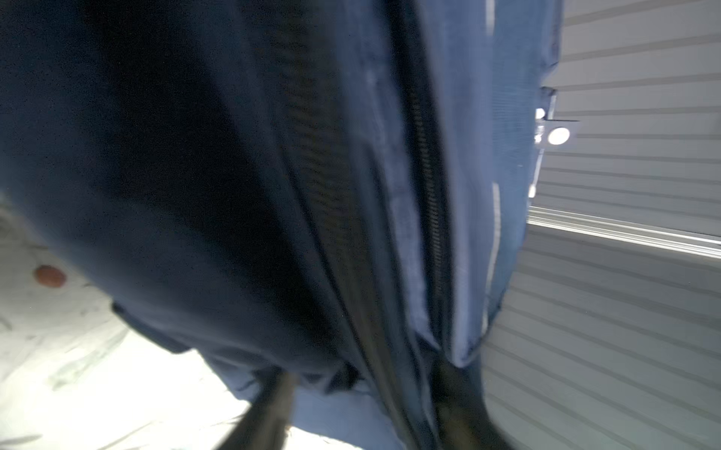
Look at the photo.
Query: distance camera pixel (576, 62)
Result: Estimated at 41.9 cm.
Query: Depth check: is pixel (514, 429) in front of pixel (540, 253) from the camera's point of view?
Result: Yes.
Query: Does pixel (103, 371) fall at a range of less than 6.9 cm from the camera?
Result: No.
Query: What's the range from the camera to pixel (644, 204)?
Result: Maybe 58.6 cm.
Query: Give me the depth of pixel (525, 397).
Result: 63.0 cm from the camera.
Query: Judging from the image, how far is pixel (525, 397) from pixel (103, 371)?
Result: Approximately 81.8 cm.
